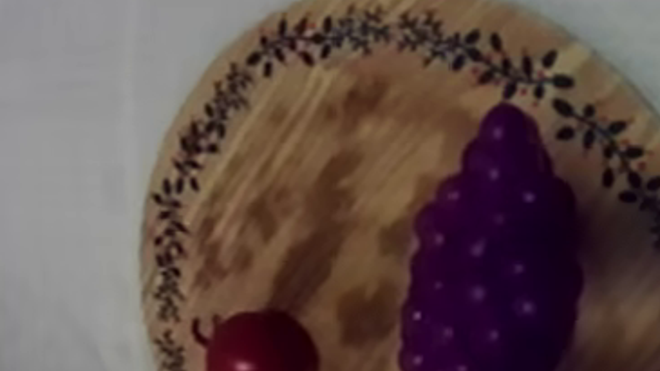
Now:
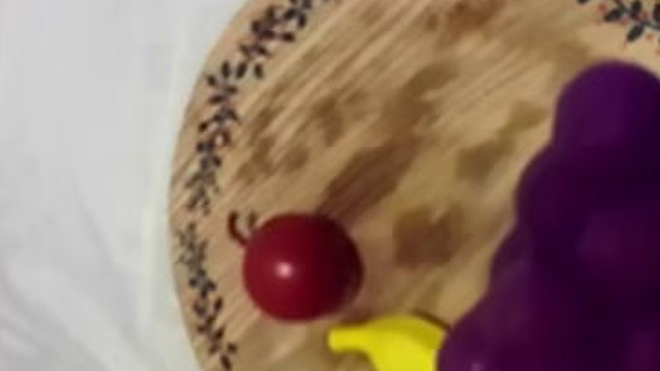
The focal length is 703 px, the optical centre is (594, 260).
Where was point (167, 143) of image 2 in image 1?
[132, 261]
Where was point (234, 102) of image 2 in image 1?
[179, 215]
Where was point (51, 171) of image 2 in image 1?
[44, 297]
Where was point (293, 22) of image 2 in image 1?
[214, 134]
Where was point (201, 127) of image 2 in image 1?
[157, 242]
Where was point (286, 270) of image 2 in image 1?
[245, 365]
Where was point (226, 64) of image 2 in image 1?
[167, 181]
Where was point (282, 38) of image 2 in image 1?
[208, 150]
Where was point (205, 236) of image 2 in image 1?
[180, 341]
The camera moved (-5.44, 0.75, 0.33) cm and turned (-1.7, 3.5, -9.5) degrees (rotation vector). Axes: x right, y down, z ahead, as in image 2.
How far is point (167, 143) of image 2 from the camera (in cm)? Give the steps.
In image 1: (132, 261)
Lens distortion: too large to triangulate
Depth by eye ≈ 33.3 cm
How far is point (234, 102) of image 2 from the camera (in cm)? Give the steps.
In image 1: (179, 215)
Lens distortion: too large to triangulate
Depth by eye ≈ 30.9 cm
